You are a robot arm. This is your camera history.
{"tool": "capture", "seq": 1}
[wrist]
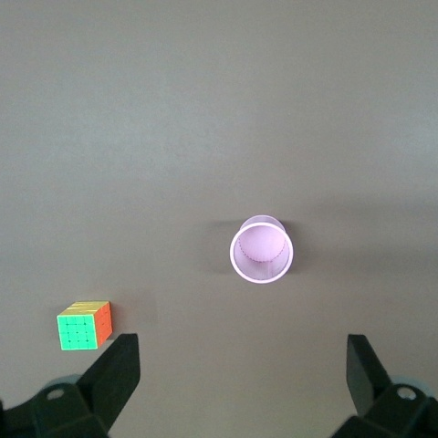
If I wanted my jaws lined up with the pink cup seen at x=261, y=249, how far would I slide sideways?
Centering the tool tip on the pink cup seen at x=261, y=249 calls for a sideways translation of 0.3 cm right.
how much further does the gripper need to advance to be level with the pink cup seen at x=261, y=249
Measured along the approach axis, the fingertips are short of the pink cup seen at x=261, y=249 by 42.9 cm.
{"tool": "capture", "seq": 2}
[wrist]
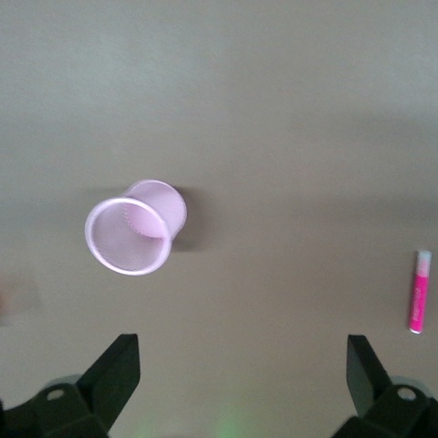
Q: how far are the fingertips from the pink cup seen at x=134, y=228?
The pink cup seen at x=134, y=228 is located 35.2 cm from the end effector's fingertips.
